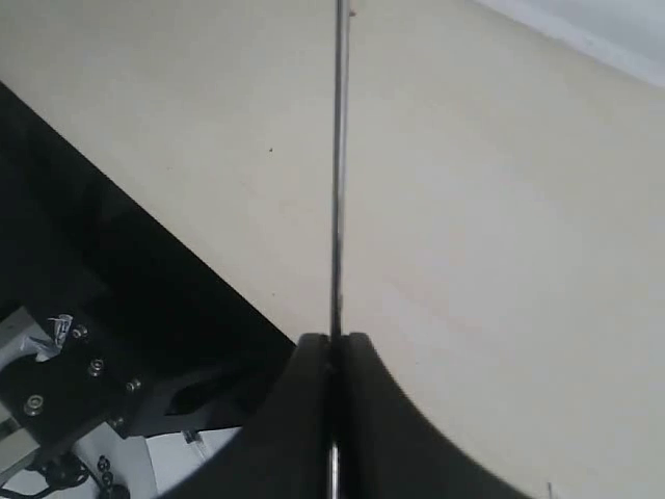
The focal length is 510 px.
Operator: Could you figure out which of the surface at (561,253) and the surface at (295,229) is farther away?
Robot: the surface at (295,229)
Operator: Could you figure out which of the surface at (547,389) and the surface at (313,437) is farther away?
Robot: the surface at (547,389)
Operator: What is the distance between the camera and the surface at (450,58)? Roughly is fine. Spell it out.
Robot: two hundred twelve millimetres
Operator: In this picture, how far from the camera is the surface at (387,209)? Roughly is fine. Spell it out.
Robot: two hundred forty-three millimetres
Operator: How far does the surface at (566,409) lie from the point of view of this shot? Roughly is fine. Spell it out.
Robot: two hundred thirty millimetres
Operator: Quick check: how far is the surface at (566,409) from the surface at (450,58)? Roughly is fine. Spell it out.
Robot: one hundred sixty-one millimetres
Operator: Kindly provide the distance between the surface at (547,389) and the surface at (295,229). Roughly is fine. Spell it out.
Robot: one hundred forty-two millimetres
